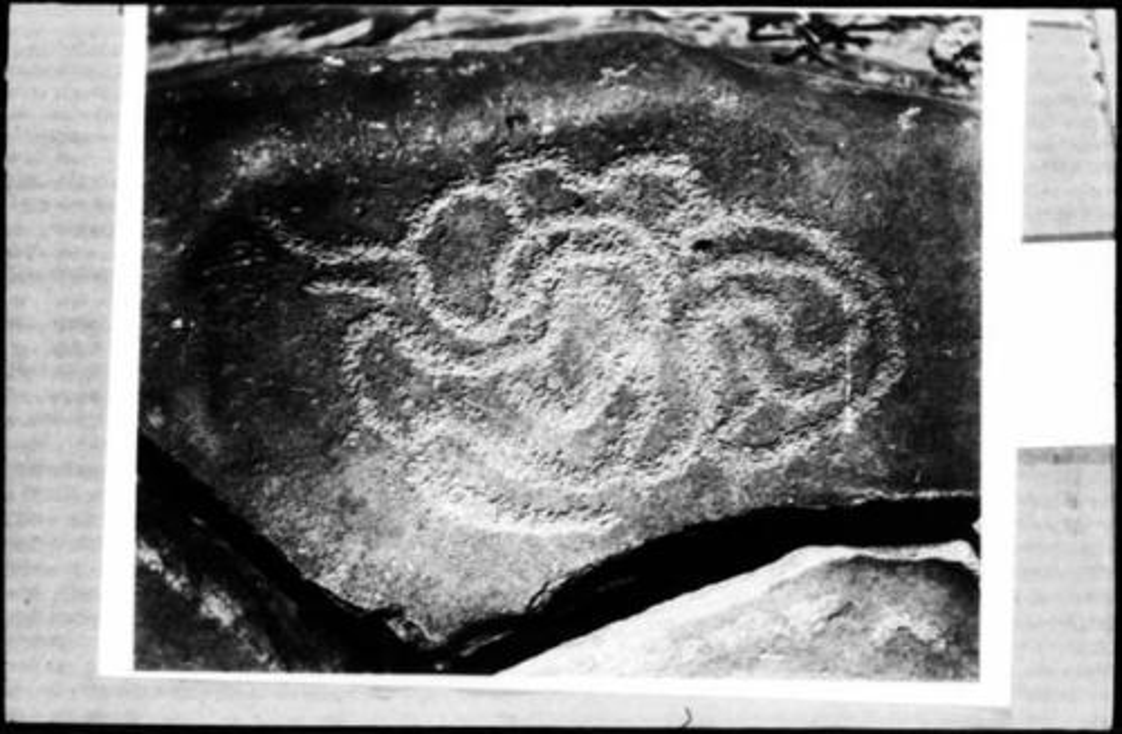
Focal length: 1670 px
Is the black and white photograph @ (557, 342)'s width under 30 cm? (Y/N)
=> Y
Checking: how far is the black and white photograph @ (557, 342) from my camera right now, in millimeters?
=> 242 mm
